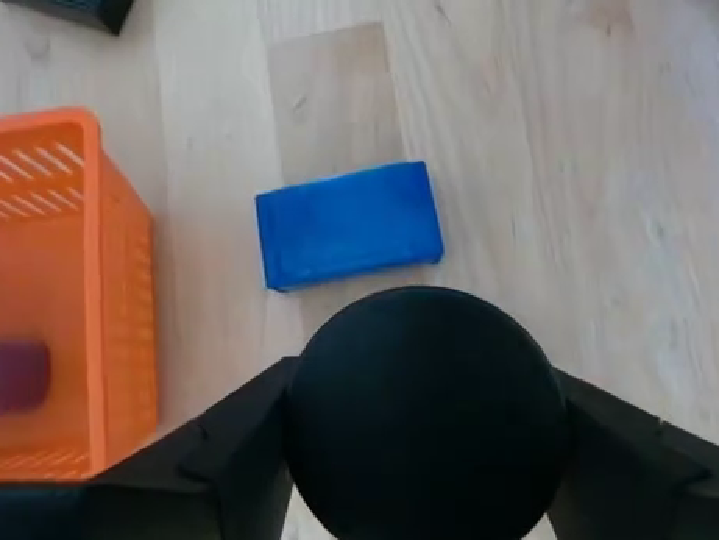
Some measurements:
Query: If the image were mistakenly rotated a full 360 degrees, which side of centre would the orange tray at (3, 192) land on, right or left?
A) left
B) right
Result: A
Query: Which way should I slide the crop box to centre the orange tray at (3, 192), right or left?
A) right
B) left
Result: B
